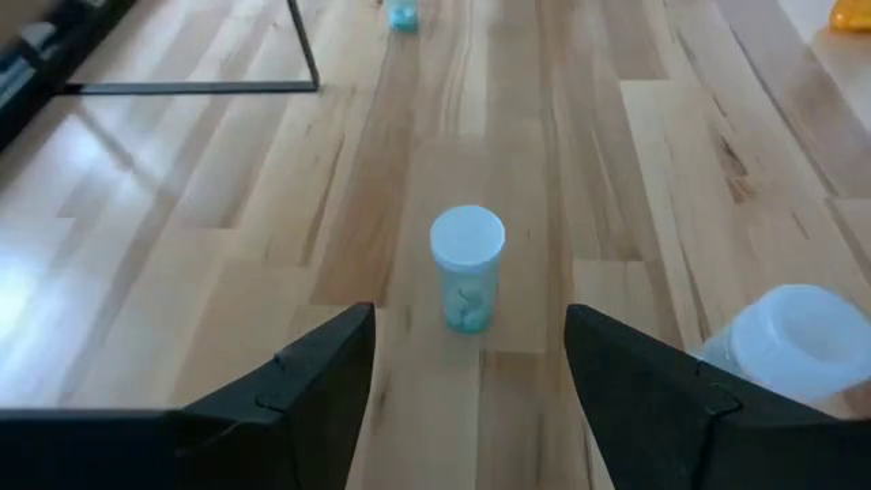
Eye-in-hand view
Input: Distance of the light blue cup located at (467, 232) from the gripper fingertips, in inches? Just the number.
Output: 2.1
